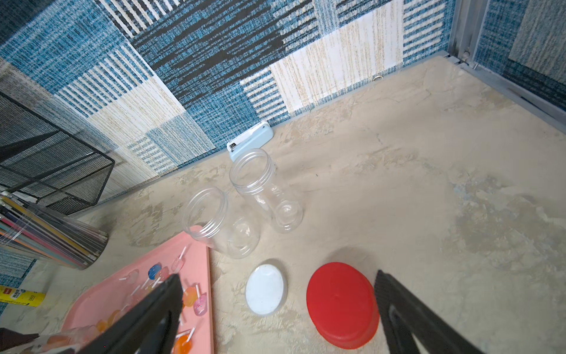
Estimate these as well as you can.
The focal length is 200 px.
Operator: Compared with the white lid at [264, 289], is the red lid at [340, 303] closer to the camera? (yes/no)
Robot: Yes
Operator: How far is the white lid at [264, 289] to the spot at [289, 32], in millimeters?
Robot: Approx. 406 mm
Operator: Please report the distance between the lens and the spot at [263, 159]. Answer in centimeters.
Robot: Approx. 23.2 cm
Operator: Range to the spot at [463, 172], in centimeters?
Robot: Approx. 24.6 cm
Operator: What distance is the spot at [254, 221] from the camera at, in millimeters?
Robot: Approx. 333 mm
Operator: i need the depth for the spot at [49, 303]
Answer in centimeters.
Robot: Approx. 42.9 cm
